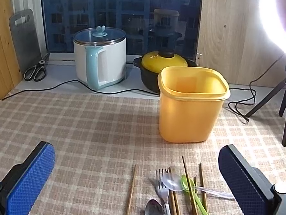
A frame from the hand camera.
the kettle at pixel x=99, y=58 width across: 15.8 cm
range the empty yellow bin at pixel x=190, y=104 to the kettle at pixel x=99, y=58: 30.3 cm
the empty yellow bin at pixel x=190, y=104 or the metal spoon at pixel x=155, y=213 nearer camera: the metal spoon
